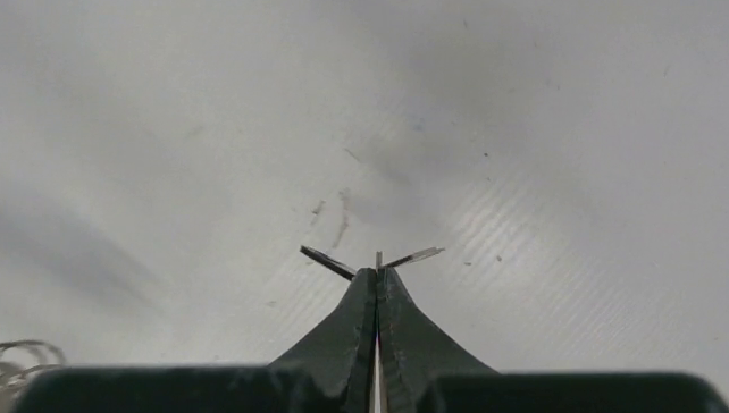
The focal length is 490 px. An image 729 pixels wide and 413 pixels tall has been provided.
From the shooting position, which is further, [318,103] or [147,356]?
[147,356]

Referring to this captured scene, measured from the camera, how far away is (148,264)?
0.284m

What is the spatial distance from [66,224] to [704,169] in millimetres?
347

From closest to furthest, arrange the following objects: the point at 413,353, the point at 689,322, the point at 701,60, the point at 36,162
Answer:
the point at 413,353 → the point at 701,60 → the point at 689,322 → the point at 36,162

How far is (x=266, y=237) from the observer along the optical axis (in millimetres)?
273

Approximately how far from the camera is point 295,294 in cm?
27.7

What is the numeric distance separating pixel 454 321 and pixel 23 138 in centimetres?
26.1

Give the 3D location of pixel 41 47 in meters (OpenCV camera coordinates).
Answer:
(-0.172, -0.085, 0.267)

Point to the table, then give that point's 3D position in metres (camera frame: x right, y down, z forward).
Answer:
[603, 101], at (0.119, -0.052, 0.241)

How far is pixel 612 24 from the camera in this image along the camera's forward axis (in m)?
0.234

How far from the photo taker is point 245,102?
0.854ft

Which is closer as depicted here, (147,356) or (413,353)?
(413,353)

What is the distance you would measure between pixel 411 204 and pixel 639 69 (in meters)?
0.131

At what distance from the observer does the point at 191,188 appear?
27.2 cm

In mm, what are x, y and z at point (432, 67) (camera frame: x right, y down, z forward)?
(34, -70, 247)

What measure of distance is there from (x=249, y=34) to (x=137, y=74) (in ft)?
0.212

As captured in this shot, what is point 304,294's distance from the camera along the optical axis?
0.908ft

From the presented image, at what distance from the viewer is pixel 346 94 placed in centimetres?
25.4

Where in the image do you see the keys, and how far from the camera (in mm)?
(415, 256), 266 mm
